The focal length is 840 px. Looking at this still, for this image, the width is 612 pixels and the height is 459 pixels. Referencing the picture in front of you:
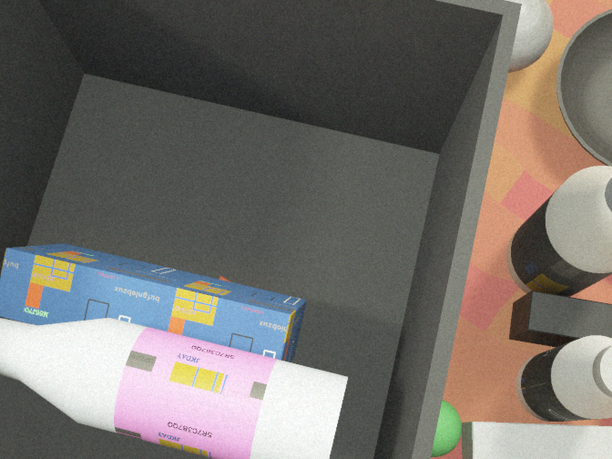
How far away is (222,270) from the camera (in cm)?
61.9

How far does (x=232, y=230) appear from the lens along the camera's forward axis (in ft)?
2.05

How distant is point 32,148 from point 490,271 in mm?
342

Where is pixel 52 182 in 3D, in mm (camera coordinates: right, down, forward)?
(-192, -36, 636)

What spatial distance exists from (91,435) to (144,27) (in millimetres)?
284

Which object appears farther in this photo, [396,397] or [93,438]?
[93,438]

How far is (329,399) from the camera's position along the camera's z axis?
436 mm

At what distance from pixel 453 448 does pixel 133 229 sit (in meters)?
0.28

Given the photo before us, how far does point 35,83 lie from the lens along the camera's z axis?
0.57 m

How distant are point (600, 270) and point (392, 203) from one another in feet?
0.57

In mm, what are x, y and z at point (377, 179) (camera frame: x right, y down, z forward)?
(54, -38, 635)

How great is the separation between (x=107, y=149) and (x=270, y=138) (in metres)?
0.13

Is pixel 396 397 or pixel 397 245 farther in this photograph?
pixel 397 245

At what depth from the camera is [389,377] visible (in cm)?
60.0

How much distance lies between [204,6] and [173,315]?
0.605 feet

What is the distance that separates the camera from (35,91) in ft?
1.88

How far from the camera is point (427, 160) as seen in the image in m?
0.64

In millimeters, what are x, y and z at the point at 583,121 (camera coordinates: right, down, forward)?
(211, -82, 641)

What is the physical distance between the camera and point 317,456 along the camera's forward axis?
16.92 inches

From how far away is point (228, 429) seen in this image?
43.3cm
